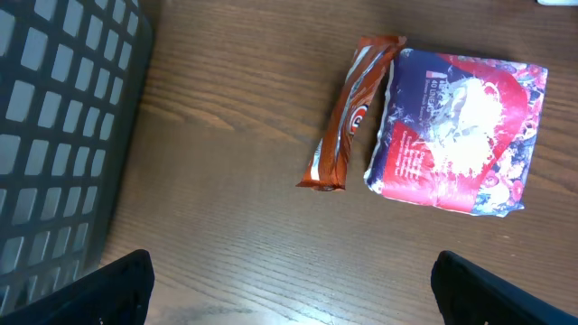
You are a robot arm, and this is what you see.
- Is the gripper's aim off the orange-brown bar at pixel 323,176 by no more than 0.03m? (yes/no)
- No.
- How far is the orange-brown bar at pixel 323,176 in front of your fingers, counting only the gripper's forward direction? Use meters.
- ~0.165m.
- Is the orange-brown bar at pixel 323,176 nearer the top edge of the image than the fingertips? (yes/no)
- Yes.
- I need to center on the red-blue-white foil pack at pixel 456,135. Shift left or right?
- Right.
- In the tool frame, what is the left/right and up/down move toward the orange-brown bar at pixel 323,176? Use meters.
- Right 0.030m; down 0.056m.
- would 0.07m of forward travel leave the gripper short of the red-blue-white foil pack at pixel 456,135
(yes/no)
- Yes.
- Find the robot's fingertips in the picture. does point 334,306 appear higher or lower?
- Lower.
